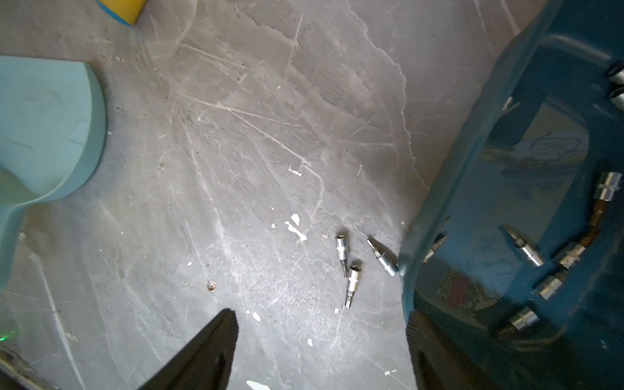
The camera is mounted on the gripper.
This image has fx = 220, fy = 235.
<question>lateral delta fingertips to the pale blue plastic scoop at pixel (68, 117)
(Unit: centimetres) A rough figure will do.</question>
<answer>24 centimetres left, more or less.</answer>
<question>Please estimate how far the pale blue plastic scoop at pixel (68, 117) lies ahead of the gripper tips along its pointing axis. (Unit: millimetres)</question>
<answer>Looks like 155 millimetres.</answer>
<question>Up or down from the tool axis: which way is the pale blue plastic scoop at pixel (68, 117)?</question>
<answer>Go up.</answer>
